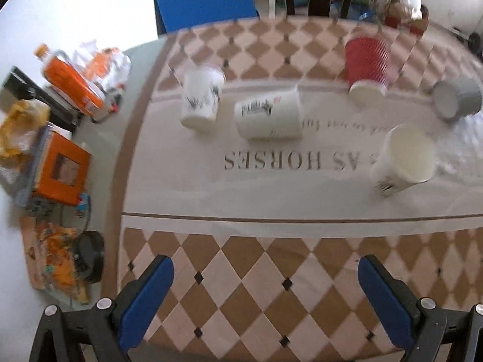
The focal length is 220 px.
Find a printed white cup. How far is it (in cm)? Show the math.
Pixel: (269, 115)
Endpoints: (264, 93), (272, 140)
Span in the image = √((272 - 264)² + (140 - 93)²) = 48 px
True span ≈ 6.6 cm
Distance = focal length · true span / span in the image = 220 · 6.6 / 48 = 30.2 cm
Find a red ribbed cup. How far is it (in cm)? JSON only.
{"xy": [367, 66], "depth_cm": 28.6}
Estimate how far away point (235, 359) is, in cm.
24.4
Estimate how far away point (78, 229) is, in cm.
32.1
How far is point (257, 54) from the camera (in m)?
0.389
